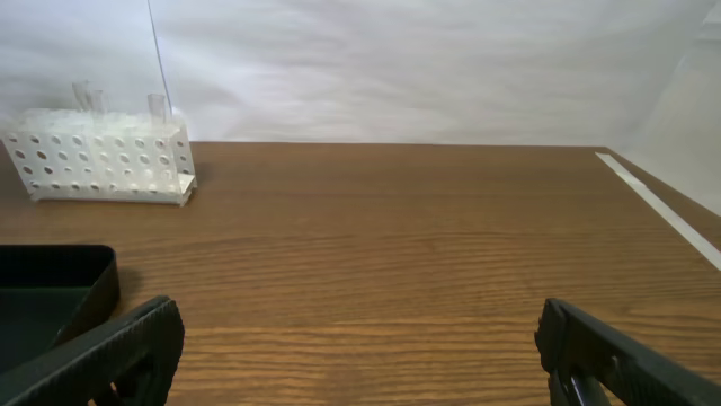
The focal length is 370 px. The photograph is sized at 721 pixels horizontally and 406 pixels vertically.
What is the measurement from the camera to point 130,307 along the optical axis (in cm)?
31.2

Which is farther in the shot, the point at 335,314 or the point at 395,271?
the point at 395,271

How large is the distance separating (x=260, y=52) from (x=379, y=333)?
443 millimetres

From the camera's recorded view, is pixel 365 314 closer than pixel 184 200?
Yes

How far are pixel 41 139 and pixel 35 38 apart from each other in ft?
0.718

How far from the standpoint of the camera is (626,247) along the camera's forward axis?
427 millimetres

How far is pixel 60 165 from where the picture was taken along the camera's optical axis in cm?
41.1

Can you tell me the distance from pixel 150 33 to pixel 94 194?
0.245m

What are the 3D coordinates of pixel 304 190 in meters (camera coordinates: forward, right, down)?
(0.494, -0.072, -0.022)

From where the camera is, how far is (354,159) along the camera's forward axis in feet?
1.917

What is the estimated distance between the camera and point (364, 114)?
61.7 cm

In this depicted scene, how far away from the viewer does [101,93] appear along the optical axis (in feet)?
1.805

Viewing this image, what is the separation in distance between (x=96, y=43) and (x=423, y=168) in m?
0.503

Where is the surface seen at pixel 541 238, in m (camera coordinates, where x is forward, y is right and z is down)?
(0.432, 0.215, 0.037)

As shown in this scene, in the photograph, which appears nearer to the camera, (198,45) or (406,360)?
(406,360)

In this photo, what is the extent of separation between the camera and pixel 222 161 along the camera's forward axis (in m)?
0.550

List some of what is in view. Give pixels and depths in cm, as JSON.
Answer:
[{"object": "rack", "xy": [101, 158], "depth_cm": 41.2}]

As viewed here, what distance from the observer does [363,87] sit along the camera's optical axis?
1.943ft
